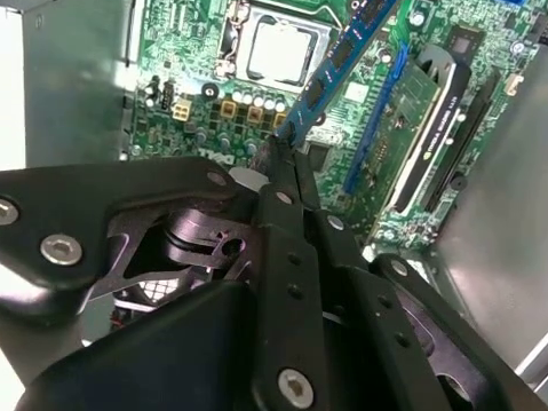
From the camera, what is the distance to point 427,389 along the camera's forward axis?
0.077 m

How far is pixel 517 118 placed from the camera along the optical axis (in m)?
0.296

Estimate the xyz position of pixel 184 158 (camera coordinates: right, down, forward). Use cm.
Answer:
(-2.3, -1.2, 11.4)

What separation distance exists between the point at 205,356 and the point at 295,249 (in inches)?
1.39

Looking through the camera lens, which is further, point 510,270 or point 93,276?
point 510,270

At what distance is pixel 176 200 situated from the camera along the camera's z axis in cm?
10.2

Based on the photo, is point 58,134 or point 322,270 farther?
point 58,134

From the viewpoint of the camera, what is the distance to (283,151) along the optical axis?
16.0 cm

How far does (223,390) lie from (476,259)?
28.3cm

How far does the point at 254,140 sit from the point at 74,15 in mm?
154

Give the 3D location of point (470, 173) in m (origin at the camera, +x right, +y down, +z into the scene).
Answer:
(0.142, -0.023, 0.336)

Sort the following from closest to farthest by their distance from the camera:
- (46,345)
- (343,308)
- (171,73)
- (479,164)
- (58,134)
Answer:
(46,345), (343,308), (58,134), (171,73), (479,164)

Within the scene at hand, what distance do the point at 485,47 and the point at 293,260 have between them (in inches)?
9.94

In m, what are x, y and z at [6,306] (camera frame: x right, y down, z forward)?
(-0.041, 0.016, 0.067)

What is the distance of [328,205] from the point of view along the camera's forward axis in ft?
1.146

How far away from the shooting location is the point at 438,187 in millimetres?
329

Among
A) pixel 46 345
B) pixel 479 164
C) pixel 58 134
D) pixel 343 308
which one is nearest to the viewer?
pixel 46 345

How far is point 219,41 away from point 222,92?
0.109ft

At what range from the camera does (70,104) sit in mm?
205

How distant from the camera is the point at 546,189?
0.850 feet

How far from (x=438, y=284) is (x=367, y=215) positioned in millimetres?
101

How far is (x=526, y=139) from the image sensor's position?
0.284 m

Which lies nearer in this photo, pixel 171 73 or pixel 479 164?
pixel 171 73
